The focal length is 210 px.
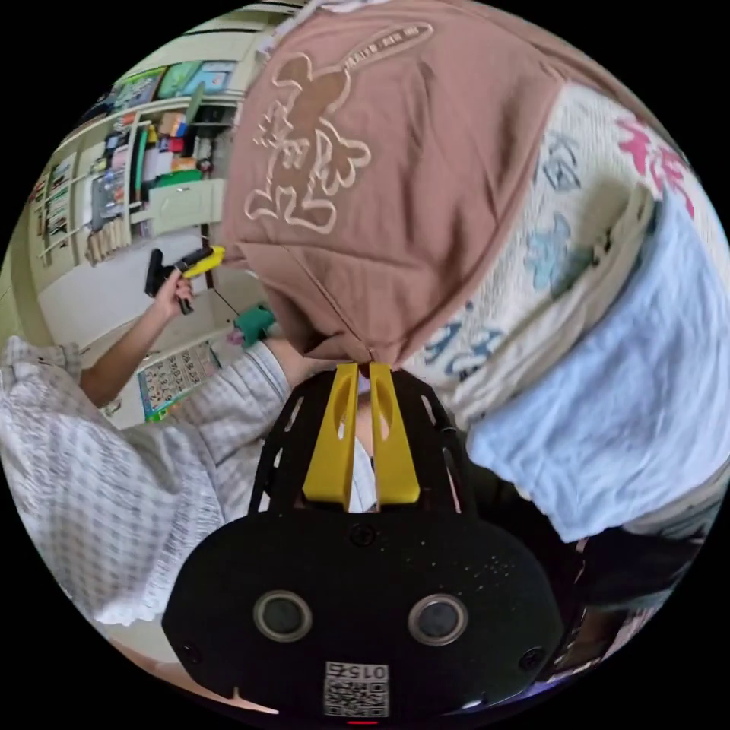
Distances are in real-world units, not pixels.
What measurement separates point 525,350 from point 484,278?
76 millimetres

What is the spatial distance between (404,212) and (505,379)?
18.6cm

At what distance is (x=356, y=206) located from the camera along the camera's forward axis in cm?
19.0

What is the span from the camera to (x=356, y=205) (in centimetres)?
19.0

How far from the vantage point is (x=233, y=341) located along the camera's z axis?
1.253 meters

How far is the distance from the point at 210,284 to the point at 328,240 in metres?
2.653

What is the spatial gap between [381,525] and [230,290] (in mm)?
2288

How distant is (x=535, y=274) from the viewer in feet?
0.447

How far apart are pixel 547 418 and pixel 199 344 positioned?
1.945 meters

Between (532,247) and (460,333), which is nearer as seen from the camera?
(532,247)

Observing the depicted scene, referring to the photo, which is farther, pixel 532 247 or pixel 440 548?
pixel 532 247

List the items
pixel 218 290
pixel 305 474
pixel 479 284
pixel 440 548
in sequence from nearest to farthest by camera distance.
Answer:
pixel 440 548, pixel 305 474, pixel 479 284, pixel 218 290

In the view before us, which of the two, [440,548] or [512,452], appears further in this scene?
[512,452]

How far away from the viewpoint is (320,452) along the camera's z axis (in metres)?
0.071

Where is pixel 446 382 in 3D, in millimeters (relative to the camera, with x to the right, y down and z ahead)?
(98, 13, 248)

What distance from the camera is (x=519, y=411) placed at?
166 mm

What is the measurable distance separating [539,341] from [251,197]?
47.1cm

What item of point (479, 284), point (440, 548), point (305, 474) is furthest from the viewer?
point (479, 284)

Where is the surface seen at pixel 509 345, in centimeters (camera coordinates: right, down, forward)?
(13.6, -2.4, 17.5)

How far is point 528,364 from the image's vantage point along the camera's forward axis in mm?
161

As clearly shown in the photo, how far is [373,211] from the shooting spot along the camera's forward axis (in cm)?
18.4

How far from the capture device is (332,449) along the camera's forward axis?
7.2 centimetres

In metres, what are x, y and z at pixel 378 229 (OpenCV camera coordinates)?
(0.012, -0.146, 0.191)
